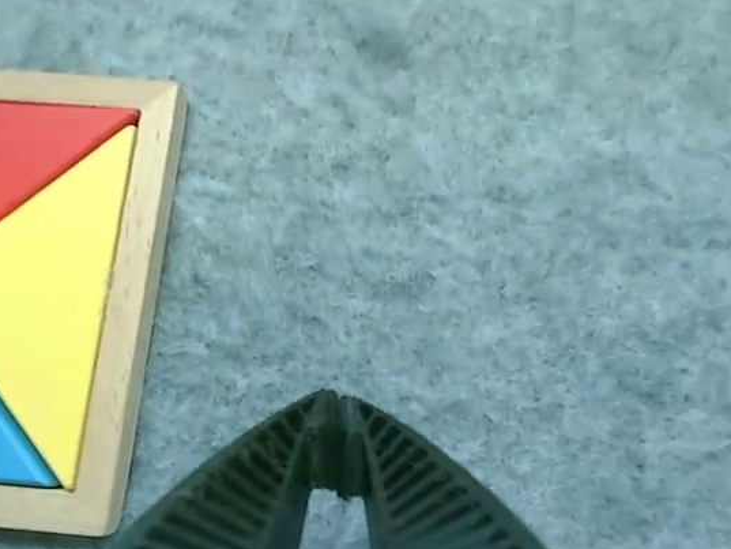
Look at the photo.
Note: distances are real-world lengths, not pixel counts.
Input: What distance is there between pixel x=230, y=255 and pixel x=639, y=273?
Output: 108 mm.
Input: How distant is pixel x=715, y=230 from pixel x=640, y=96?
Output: 43 mm.
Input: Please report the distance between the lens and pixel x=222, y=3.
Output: 185 mm.
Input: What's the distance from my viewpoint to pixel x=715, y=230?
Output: 162 mm.
